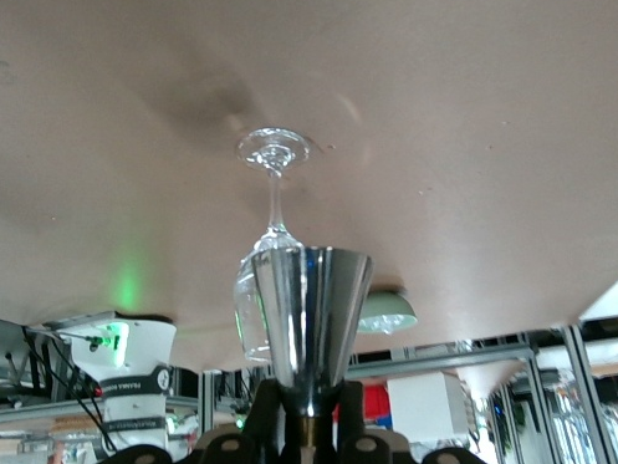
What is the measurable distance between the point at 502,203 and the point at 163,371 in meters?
0.713

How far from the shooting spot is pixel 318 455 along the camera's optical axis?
134mm

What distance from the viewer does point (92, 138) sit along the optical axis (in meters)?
0.436

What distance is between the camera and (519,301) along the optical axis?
1.091 metres

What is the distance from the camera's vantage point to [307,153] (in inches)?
18.83

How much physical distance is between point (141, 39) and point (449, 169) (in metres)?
0.333

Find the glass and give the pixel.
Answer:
(271, 234)

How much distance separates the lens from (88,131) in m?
0.427

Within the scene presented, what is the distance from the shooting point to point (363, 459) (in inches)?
4.34

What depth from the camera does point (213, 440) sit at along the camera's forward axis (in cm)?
12.1

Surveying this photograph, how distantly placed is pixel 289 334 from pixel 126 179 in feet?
1.354

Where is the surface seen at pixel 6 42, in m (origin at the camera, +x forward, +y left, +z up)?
(0.336, 0.201, 0.126)

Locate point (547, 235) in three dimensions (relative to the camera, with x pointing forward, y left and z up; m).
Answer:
(0.728, -0.373, -0.006)

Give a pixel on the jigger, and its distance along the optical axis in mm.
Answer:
(309, 316), 137 mm

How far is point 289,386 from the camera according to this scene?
14.0 centimetres

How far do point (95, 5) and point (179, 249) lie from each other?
0.399m

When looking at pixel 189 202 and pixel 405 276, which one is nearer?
pixel 189 202

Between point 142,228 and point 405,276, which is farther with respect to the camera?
point 405,276

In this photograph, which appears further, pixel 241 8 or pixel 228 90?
pixel 228 90
